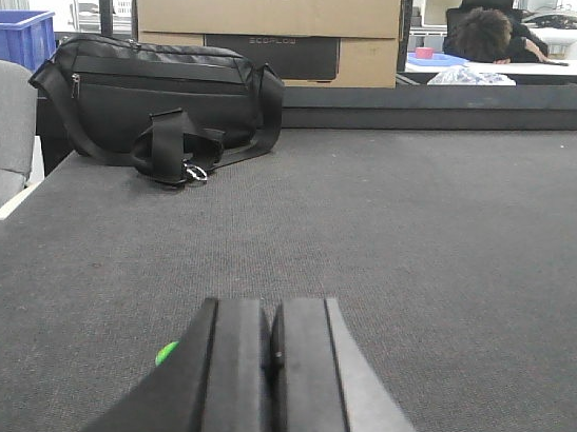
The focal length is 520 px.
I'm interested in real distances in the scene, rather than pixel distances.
For the log: distance between the spot at pixel (246, 173) and the spot at pixel (198, 2)?
roughly 34.7 cm

What is the distance between the spot at pixel (515, 349) and the spot at pixel (58, 205), measured point to point?
roughly 46.9 cm

how far away is the spot at pixel (252, 268) from the spot at pixel (306, 293)
roughly 5.9 cm

Compared with the spot at pixel (58, 205), is the spot at pixel (198, 2) farther from the camera?
yes

Depth to the spot at pixel (252, 268), please.
roughly 45.9 cm

Estimate the distance from the camera to the spot at pixel (246, 173).
roughly 69.2 cm

distance camera the spot at pixel (306, 293)
roughly 42.5 cm

